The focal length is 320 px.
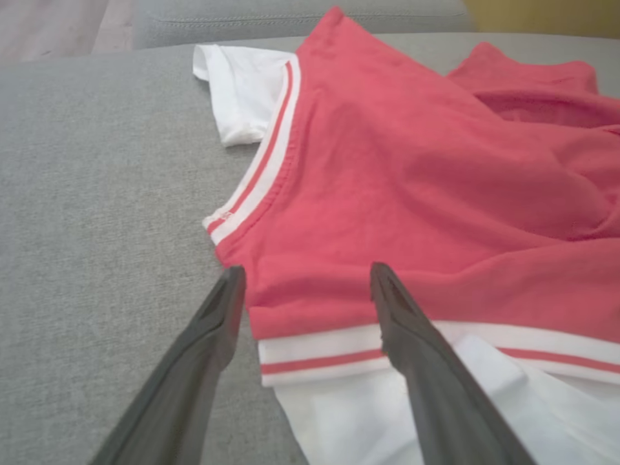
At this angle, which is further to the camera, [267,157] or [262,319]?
[267,157]

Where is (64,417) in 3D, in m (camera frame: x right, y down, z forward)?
(-0.090, 0.068, 0.108)

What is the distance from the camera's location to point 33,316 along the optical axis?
0.127 meters

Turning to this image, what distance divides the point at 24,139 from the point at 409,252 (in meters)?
0.245

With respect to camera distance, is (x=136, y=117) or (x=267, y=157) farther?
(x=136, y=117)

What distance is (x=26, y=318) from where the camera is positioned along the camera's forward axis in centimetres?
12.7

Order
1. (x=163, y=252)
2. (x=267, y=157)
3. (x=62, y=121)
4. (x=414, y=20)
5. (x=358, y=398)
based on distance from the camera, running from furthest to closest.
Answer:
(x=414, y=20), (x=62, y=121), (x=267, y=157), (x=163, y=252), (x=358, y=398)

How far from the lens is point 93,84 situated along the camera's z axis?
0.238m

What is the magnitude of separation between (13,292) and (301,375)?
0.437ft

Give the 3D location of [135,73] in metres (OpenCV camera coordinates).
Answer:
(-0.139, -0.127, 0.250)

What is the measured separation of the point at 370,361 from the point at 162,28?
1.665 ft

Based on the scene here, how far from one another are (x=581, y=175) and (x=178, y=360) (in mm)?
195

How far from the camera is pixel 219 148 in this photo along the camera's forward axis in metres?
0.193

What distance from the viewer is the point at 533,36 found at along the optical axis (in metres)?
0.362

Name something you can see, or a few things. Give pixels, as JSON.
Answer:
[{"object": "striped band", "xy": [526, 354]}]

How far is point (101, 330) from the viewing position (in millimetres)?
126

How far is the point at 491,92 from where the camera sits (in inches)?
7.59

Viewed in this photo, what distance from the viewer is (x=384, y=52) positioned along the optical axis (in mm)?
209
